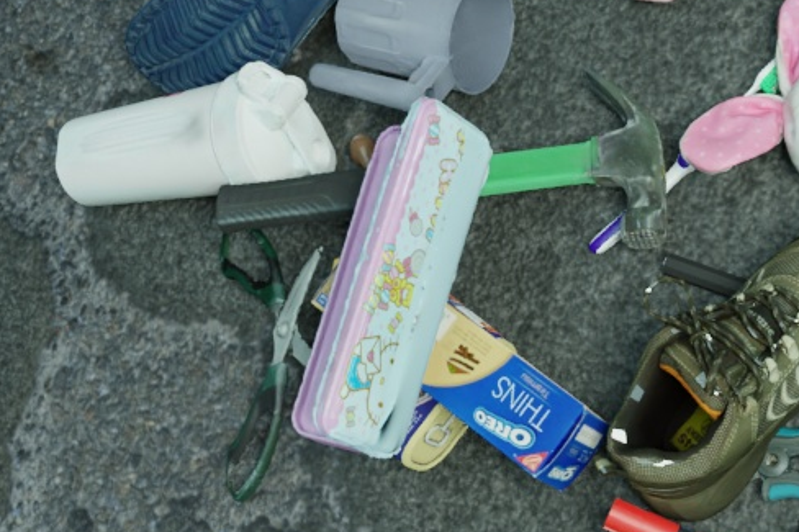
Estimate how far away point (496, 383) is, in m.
0.94
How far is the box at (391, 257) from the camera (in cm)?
91.4
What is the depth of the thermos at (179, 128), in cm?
115.0
